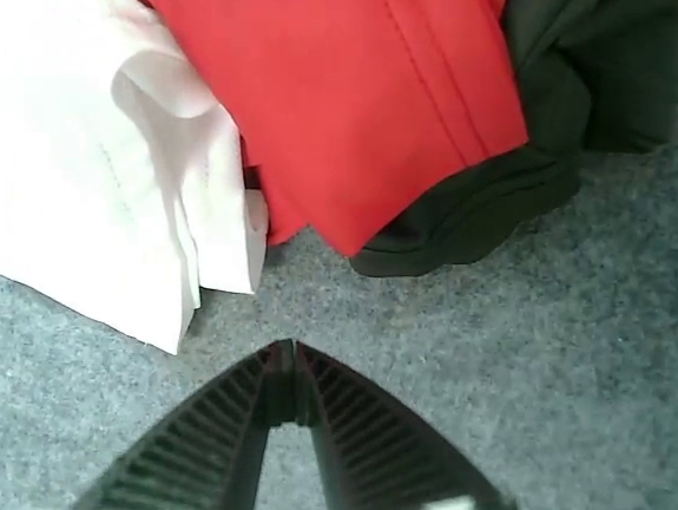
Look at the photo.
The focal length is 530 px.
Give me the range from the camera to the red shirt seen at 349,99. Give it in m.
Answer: About 0.120 m.
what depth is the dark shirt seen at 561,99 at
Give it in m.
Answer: About 0.146 m.
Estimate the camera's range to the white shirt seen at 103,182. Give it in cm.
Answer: About 13.8 cm.
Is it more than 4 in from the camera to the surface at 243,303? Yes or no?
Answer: Yes.
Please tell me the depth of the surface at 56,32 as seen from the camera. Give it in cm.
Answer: About 11.2 cm.
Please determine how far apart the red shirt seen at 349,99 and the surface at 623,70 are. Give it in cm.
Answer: About 8.1 cm.
